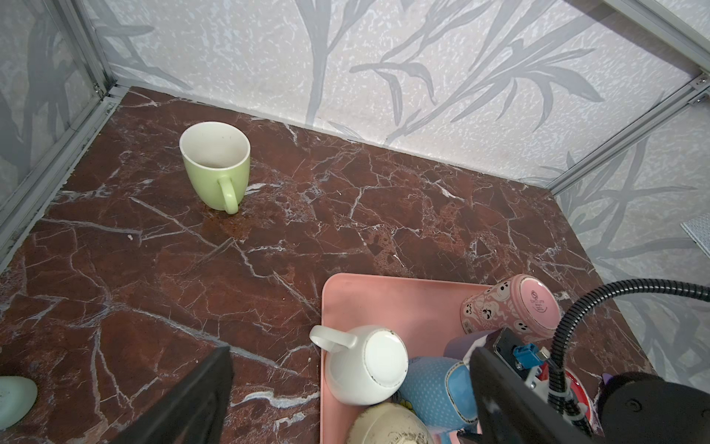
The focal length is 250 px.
What would it take, sideways and vertically, for the arm to point at the green mug at [215, 148]?

left by 8.0 inches / up by 0.4 inches

how far to the pink ghost-patterned cup at [519, 306] from the fingertips

13.5 inches

Do you know how far the fingertips are from the blue mug at [435, 392]?

9.4 inches

